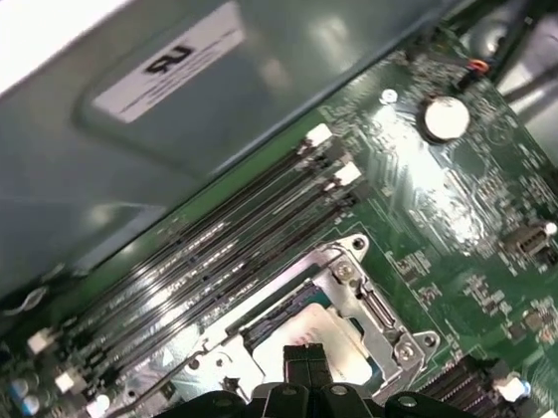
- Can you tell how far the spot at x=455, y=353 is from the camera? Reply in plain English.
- Measured from the camera, the spot at x=455, y=353 is 0.181 meters away.
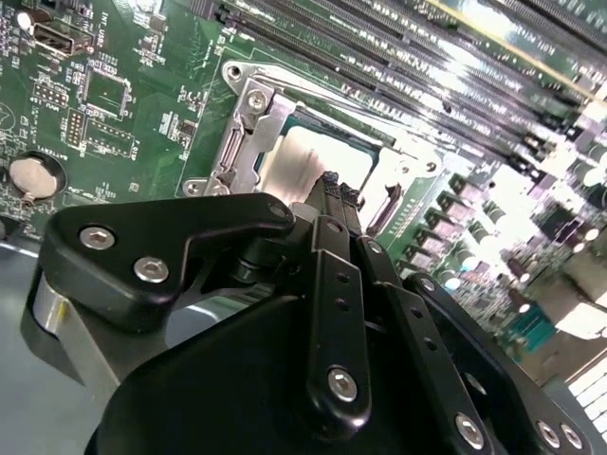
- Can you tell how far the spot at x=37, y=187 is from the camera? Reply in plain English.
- Measured from the camera, the spot at x=37, y=187 is 0.168 meters away.
